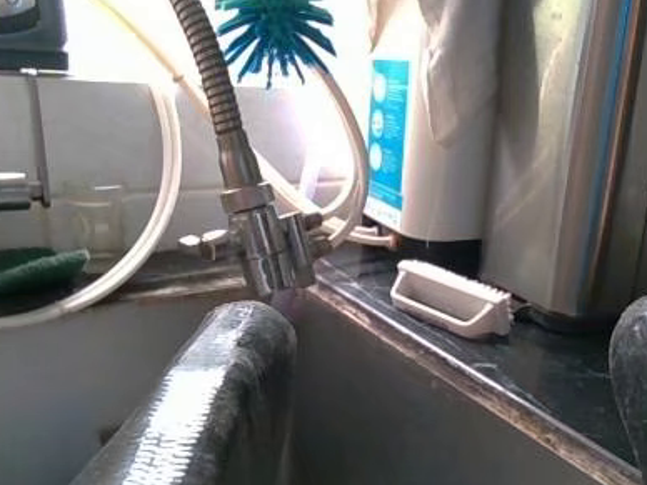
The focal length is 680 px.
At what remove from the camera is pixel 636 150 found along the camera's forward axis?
35.4cm

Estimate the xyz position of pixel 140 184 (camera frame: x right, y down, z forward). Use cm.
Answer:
(-12.1, -3.8, 47.0)

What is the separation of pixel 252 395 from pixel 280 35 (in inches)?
10.66

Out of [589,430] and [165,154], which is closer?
[589,430]

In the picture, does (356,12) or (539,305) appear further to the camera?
(356,12)

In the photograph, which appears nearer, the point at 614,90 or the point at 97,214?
the point at 614,90

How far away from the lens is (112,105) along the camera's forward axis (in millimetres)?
462

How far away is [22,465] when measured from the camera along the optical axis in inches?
16.97

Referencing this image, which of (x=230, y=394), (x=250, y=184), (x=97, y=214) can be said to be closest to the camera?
(x=230, y=394)

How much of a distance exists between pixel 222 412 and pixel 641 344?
0.184 ft

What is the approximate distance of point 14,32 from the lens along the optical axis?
1.445 ft

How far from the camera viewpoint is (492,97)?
41.2cm

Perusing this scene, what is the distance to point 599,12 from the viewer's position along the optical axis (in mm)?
343

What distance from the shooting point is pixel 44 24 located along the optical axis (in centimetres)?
44.6

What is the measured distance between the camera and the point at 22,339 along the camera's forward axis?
418mm

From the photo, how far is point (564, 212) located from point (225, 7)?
0.207 meters

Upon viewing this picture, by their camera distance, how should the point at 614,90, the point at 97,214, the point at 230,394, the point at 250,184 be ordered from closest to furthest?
the point at 230,394 → the point at 250,184 → the point at 614,90 → the point at 97,214

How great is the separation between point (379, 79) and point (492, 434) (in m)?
0.269

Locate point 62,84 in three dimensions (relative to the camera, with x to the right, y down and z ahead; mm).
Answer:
(-161, -98, 446)

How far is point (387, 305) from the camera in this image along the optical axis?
407mm

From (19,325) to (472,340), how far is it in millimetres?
255

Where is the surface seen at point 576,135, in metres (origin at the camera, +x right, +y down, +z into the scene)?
(0.140, -0.059, 0.357)

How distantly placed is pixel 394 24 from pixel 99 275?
0.250 meters
